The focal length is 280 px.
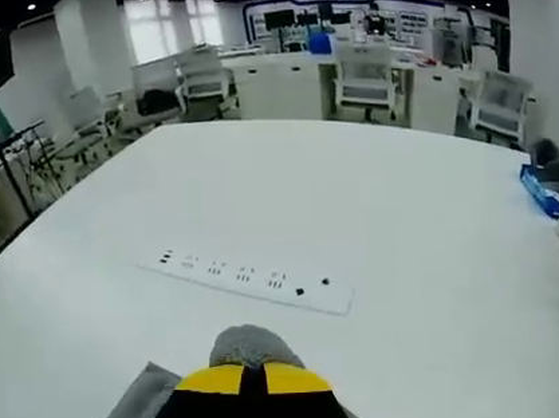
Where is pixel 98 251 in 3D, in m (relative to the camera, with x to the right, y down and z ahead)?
(-0.306, 0.067, 0.408)

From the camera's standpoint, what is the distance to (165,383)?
0.228 m

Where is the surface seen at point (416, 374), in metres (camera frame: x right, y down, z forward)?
(0.140, 0.156, 0.220)

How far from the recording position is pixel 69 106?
8.280 feet

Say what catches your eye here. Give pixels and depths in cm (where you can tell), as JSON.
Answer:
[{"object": "white power strip", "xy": [245, 282], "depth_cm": 33.9}, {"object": "table", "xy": [432, 231], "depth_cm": 38.6}, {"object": "blue box", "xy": [542, 188]}]

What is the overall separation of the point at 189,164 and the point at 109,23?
4.323 m

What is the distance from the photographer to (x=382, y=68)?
204.8 centimetres

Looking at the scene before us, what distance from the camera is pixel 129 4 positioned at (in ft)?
12.614

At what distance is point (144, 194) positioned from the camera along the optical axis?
54.8 cm

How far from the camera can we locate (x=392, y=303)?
29.4cm

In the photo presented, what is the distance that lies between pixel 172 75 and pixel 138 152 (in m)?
2.030

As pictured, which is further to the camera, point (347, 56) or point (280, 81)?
point (280, 81)

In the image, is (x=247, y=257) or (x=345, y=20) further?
(x=345, y=20)

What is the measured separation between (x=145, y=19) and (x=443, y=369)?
20.633 feet

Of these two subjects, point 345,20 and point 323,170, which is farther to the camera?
point 345,20

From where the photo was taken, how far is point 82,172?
8.470 feet

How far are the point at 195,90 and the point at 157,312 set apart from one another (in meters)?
2.639

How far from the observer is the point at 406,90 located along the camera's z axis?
7.145ft
